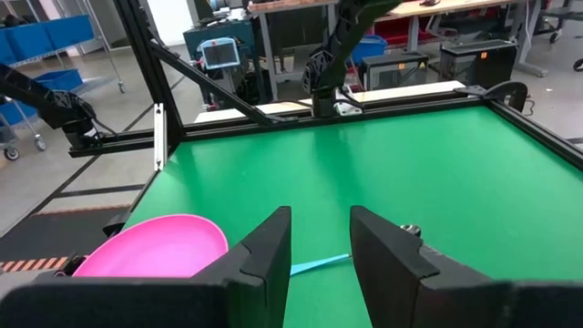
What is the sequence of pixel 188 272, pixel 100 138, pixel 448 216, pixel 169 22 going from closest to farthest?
1. pixel 188 272
2. pixel 448 216
3. pixel 100 138
4. pixel 169 22

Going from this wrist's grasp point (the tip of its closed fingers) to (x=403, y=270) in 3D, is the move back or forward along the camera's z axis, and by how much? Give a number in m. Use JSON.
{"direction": "back", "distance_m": 0.045}

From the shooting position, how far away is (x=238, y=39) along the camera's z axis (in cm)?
247.8

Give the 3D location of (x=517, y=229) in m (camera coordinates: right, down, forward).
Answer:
(0.287, 0.081, 0.373)

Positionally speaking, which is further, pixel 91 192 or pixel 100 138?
pixel 91 192

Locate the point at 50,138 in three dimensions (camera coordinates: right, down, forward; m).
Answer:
(-2.577, -0.295, 3.104)

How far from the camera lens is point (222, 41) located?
94.82 inches

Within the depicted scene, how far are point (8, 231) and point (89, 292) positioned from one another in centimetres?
253.9

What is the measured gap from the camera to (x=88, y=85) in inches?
145.72

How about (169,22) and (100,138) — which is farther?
(169,22)

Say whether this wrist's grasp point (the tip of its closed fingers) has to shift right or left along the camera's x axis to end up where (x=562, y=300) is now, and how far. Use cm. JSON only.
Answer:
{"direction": "right", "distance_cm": 2.2}

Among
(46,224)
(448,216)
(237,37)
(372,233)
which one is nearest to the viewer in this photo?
(372,233)

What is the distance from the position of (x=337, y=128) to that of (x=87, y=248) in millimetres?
1627

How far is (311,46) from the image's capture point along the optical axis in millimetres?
3092

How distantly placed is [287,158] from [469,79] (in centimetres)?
230.6

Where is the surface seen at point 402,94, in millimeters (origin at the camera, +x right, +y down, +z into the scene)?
(283, -185, 764)

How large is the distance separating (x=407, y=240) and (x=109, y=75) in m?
5.139

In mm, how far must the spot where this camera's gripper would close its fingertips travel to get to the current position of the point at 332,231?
313

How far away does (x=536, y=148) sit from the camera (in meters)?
0.512

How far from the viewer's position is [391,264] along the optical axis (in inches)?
2.78

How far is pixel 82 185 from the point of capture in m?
2.195

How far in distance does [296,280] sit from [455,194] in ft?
0.890

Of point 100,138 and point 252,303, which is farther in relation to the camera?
point 100,138

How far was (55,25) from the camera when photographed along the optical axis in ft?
10.731

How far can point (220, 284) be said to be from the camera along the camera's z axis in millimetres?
35

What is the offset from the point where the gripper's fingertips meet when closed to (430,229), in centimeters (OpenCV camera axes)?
(17.2, 6.6, 28.2)

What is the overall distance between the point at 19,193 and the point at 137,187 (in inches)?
39.10
